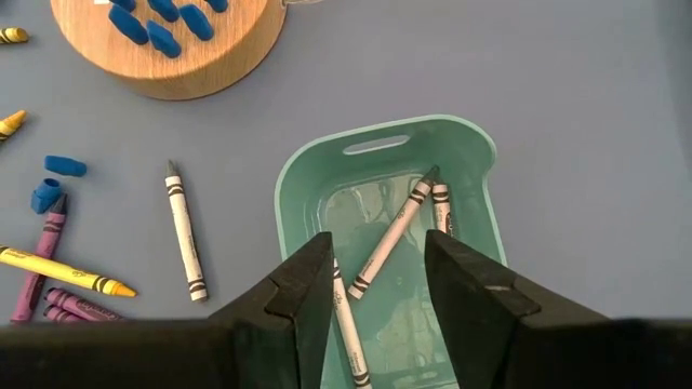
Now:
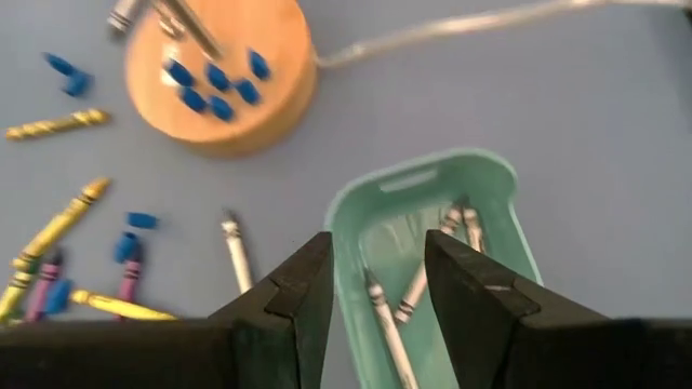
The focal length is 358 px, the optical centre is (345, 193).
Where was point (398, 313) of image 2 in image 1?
[352, 289]
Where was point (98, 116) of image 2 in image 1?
[14, 35]
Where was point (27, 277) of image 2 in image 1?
out of view
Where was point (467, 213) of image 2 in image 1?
[437, 187]
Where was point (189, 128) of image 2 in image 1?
[126, 60]
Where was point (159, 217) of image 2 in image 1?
[87, 164]
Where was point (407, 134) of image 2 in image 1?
[380, 93]
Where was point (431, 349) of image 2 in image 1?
[384, 328]
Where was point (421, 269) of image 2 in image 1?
[382, 243]
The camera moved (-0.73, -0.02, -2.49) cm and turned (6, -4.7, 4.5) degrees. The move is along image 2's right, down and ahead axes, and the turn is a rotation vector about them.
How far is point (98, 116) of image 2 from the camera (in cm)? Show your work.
In image 1: (14, 35)
Lens distortion: small
With the camera's turn undone = (14, 35) rotated by (-6, 4.7, -4.5) degrees = (66, 109)
Disparity in x = 66 − 98 = -32 px
Pixels from centre = 66 − 345 = -279 px
Depth = (focal length × move right − pixels from centre × move ahead) / disparity = (358 × (-0.73) − (-279) × (-2.49)) / (-32) = (-261.34 − 694.71) / (-32) = -956.05 / (-32) = 29.9 cm
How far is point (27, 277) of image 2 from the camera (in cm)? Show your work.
In image 1: out of view, so can't triangulate
Estimated depth ≈ 26.7 cm
